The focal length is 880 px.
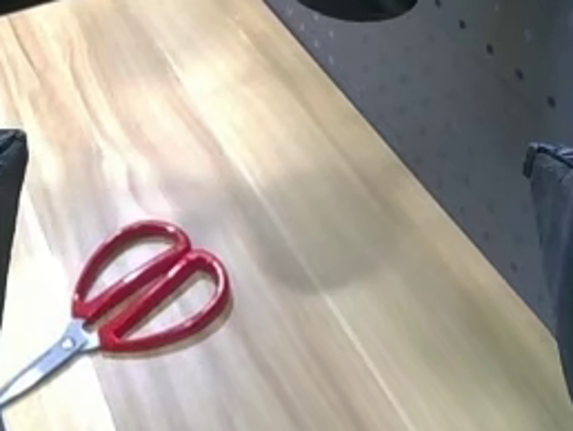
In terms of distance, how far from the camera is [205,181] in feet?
1.91

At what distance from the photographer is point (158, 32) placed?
0.70 metres

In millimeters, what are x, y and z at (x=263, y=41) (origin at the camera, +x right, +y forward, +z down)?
(-20, 693, -139)

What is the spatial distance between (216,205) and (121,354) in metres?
0.12

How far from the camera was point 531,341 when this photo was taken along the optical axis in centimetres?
50.1

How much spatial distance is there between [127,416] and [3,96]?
295 millimetres

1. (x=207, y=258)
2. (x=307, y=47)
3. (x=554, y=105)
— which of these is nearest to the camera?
(x=554, y=105)

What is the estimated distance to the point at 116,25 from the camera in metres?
0.71

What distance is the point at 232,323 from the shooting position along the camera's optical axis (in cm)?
50.7

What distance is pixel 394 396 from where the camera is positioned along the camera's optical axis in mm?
478

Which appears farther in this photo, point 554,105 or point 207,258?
point 207,258

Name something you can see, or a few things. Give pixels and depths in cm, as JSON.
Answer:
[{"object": "scissors", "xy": [143, 292], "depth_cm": 52.0}]

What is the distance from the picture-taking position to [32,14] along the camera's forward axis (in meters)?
0.72

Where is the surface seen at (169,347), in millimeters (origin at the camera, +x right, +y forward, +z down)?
(-66, 496, 73)

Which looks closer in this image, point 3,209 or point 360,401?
point 3,209

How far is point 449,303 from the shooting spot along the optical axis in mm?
518

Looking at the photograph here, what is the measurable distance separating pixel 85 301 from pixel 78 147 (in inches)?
5.34

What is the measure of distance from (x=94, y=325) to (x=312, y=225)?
0.15m
